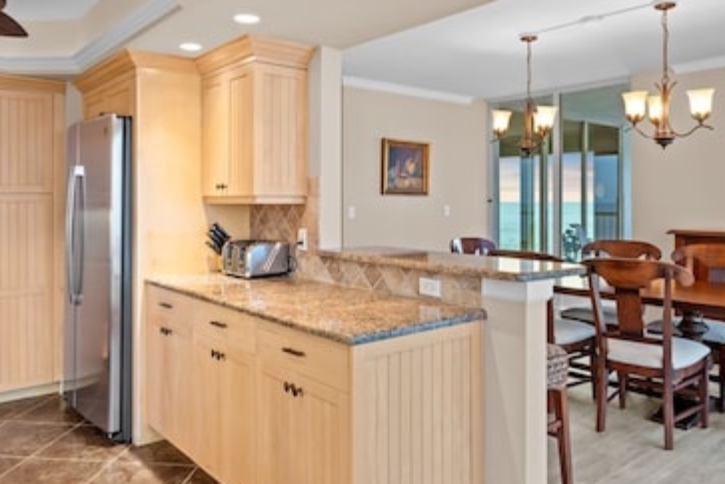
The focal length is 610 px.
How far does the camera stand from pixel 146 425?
3.45 meters

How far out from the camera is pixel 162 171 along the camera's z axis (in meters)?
3.54

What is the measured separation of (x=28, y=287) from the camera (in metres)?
4.28

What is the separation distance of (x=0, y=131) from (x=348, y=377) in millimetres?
3425

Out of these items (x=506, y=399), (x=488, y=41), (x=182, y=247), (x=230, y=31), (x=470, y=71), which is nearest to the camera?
(x=506, y=399)

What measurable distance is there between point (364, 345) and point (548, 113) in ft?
10.1

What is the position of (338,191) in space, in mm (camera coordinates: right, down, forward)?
(-135, -289, 3419)

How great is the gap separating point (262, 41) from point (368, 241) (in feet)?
11.2

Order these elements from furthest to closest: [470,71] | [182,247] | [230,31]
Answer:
[470,71]
[182,247]
[230,31]

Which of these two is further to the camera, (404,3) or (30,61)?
(30,61)

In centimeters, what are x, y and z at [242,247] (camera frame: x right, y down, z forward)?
(-67, 2, 342)

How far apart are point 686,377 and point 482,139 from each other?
432 centimetres

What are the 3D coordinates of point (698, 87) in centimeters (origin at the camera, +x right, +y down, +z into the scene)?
(288, -134, 526)

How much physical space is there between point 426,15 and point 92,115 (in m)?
2.48

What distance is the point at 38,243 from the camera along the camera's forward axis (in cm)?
431

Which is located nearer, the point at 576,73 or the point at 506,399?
the point at 506,399

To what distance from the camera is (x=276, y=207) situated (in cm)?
369

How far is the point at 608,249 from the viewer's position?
4743mm

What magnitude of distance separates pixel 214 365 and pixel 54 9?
8.57 feet

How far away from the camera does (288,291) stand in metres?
2.99

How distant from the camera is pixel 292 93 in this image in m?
3.35

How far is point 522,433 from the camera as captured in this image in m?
2.28
